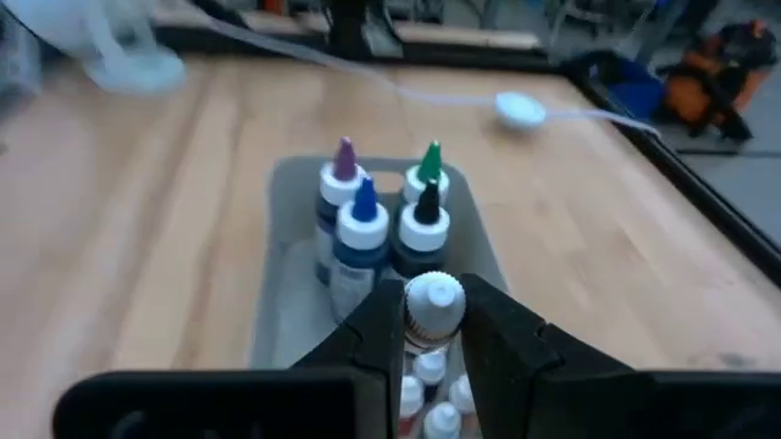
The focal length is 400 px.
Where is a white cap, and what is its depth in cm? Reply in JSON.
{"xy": [424, 237], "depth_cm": 21.9}
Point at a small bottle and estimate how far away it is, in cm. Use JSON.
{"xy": [359, 262], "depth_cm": 22.5}
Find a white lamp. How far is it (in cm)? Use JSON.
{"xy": [79, 24], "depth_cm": 41.0}
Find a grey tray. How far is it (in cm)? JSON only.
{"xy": [294, 318], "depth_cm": 27.6}
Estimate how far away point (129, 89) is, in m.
0.461
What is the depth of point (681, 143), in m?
2.258
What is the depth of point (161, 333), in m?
0.258
